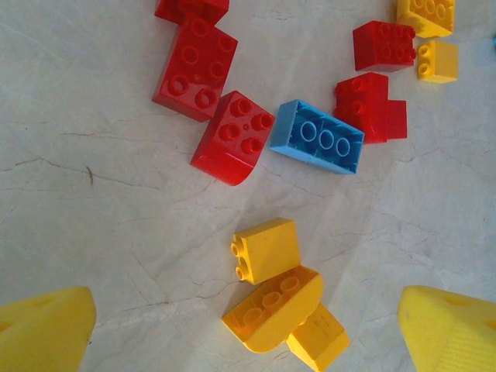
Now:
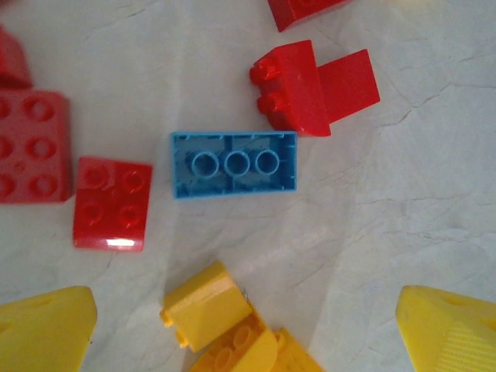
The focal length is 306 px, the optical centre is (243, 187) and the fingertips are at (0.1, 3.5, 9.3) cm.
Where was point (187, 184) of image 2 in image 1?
[294, 139]
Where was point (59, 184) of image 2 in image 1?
[214, 103]
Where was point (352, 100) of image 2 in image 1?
[393, 130]
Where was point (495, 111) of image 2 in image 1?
[459, 179]
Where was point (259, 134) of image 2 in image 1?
[343, 125]
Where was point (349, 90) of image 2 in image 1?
[393, 122]
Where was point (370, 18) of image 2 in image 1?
[404, 86]
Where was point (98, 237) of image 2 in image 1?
[228, 152]
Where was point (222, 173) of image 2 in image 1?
[315, 142]
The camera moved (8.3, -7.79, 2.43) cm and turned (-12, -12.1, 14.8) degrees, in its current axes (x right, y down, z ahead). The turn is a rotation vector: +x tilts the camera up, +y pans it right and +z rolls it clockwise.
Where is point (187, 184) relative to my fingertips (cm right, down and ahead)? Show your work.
Match in image 1: (294, 139)
Lens distortion: small
With the camera's turn undone = (294, 139) rotated by (12, 12.1, -14.8) degrees = (344, 43)
Shift in x = 344 - 187 = 157 px
Pixels from centre = 344 - 243 = 101 px
Depth = (focal length * move right - pixels from centre * move ahead) / shift = (306 * 8.3 - 101 * 2.43) / 157 = (2539.8 - 245.43) / 157 = 2294.37 / 157 = 14.6 cm
Right of the camera = (x - centre x) * depth / focal length = (187 - 243) * 14.6 / 306 = -2.7 cm
Down from the camera = (y - centre y) * depth / focal length = (184 - 187) * 14.6 / 306 = -0.1 cm
From the fingertips = (right, down, depth) - fingertips = (-2.7, -0.1, 14.6) - (0.1, 3.5, 9.3) = (-2.8, -3.6, 5.3) cm
Is that point where the fingertips would close? no
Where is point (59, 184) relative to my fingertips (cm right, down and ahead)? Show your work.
Match in image 1: (214, 103)
Lens distortion: small
With the camera's turn undone = (214, 103) rotated by (12, 12.1, -14.8) degrees = (248, 33)
Shift in x = 248 - 59 = 189 px
Pixels from centre = 248 - 243 = 5 px
Depth = (focal length * move right - pixels from centre * move ahead) / shift = (306 * 8.3 - 5 * 2.43) / 189 = (2539.8 - 12.15) / 189 = 2527.65 / 189 = 13.4 cm
Right of the camera = (x - centre x) * depth / focal length = (59 - 243) * 13.4 / 306 = -8.1 cm
Down from the camera = (y - centre y) * depth / focal length = (184 - 187) * 13.4 / 306 = -0.1 cm
From the fingertips = (right, down, depth) - fingertips = (-8.1, -0.1, 13.4) - (0.1, 3.5, 9.3) = (-8.2, -3.6, 4.1) cm
Is that point where the fingertips would close? no
